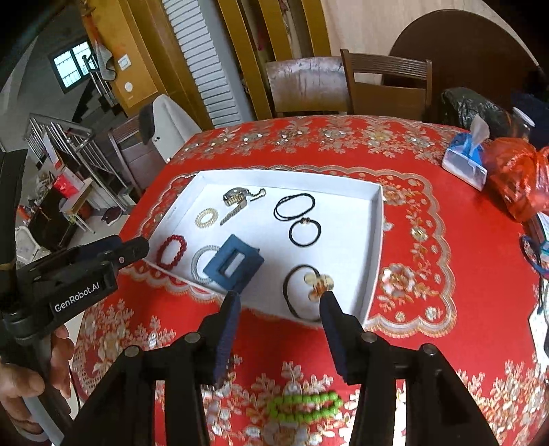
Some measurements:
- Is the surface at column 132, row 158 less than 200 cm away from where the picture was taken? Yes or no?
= yes
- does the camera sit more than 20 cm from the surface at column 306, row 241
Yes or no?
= yes
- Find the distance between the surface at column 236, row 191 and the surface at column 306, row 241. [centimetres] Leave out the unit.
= 14.1
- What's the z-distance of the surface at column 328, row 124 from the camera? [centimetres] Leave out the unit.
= 47.0
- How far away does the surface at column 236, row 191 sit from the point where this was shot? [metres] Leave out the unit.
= 0.332
